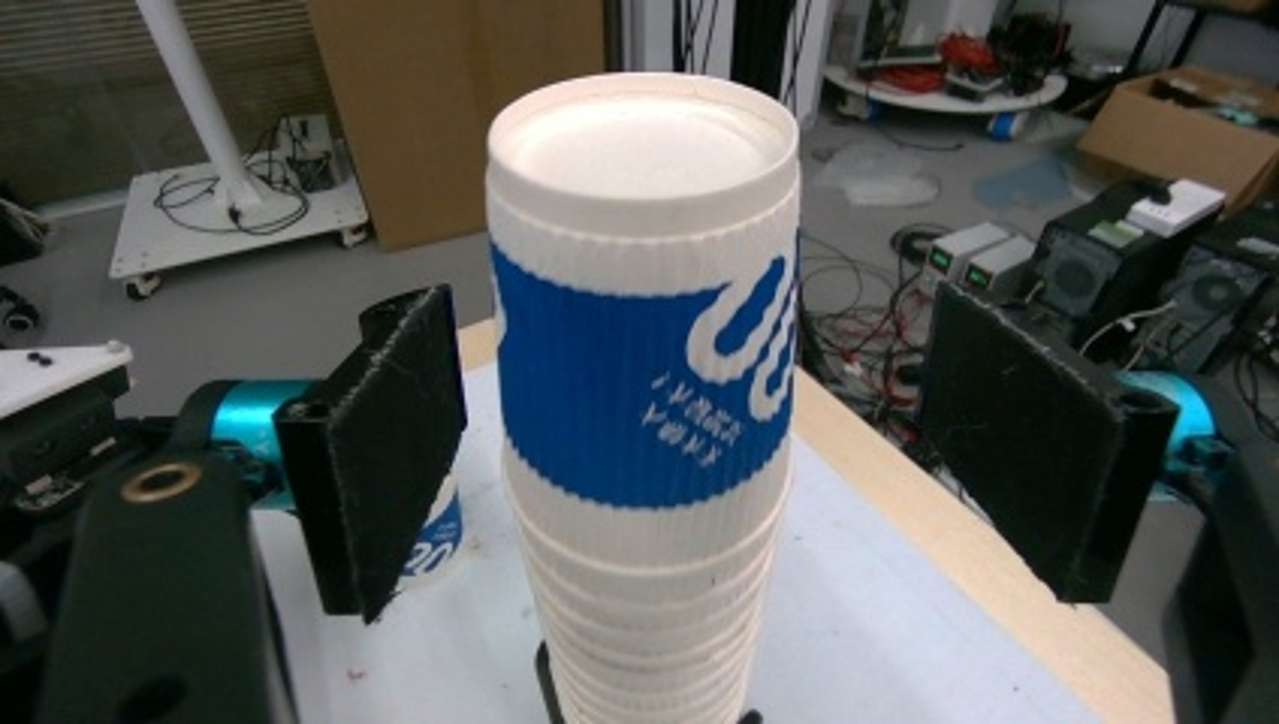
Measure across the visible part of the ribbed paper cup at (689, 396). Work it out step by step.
True span ~ 6.2 cm
Edges: (502, 396), (791, 396)
Apparent span = 791 - 502 = 289 px
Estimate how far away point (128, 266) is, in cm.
172.5
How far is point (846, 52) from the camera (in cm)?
264.4
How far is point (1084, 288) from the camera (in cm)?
133.6
